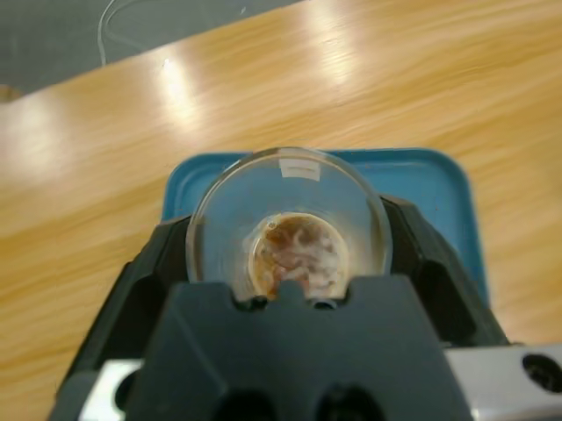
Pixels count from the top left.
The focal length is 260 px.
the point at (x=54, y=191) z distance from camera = 23.9 centimeters
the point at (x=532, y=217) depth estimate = 19.7 centimeters
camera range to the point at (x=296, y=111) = 23.7 centimeters
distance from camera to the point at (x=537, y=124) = 21.4 centimeters
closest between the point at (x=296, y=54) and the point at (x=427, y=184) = the point at (x=427, y=184)
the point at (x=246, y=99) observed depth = 24.4 centimeters
